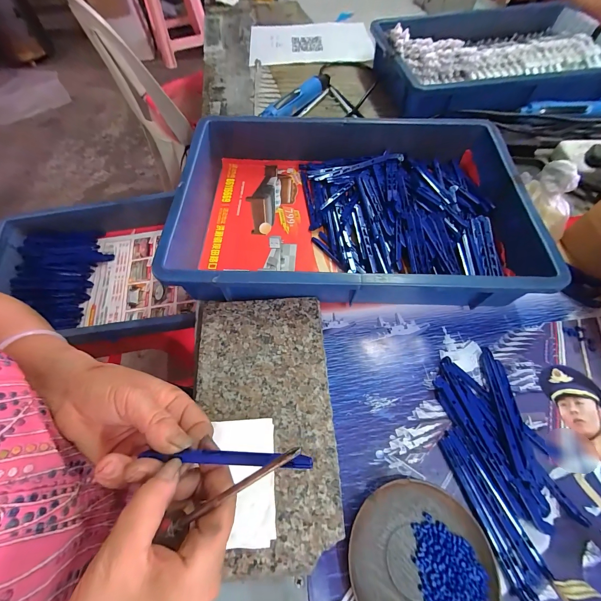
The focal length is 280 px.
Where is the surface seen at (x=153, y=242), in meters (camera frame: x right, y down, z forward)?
(-0.318, -0.126, 0.616)

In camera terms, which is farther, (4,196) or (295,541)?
(4,196)

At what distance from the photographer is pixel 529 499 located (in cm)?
25.5

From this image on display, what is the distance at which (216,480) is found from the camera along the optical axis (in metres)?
0.188

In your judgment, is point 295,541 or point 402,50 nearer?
point 295,541

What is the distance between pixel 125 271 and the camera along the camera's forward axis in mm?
587

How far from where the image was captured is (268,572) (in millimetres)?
221

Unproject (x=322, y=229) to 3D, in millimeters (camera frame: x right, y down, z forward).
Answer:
(31, -102, 406)

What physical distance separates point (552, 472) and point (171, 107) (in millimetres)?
1045

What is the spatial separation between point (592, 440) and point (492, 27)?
0.833 m

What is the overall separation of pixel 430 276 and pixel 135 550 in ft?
0.999

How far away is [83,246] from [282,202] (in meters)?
0.447

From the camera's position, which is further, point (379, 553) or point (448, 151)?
point (448, 151)

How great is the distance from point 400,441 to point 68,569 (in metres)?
0.276

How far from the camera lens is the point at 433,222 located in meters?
0.381

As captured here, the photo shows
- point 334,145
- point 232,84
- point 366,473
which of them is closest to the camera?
point 366,473

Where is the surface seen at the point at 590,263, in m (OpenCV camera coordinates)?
(0.412, -0.052, 0.403)

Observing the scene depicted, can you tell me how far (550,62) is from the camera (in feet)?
1.887

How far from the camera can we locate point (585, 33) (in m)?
0.569

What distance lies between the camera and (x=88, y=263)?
0.581m

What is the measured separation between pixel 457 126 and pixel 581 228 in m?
0.222

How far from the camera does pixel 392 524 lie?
0.250m

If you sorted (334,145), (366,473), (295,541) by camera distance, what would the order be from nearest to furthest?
(295,541)
(366,473)
(334,145)
